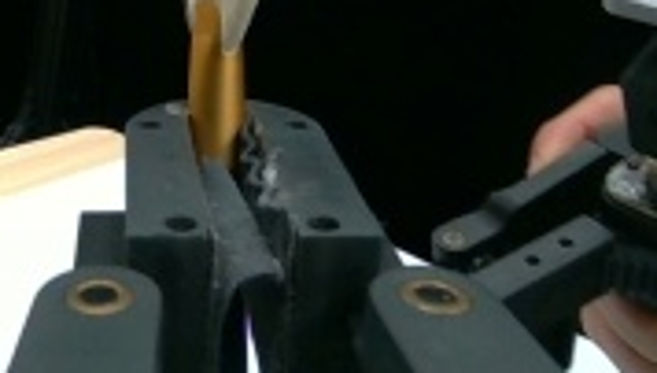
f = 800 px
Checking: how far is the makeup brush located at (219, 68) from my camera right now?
Relative to the camera, the makeup brush located at (219, 68) sits at a depth of 11.9 centimeters.

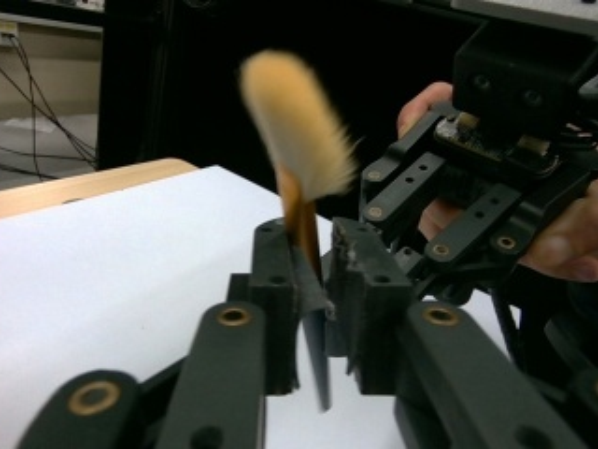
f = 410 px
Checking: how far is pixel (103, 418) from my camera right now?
Relative to the camera, pixel (103, 418) sits at a depth of 4.8 centimeters.

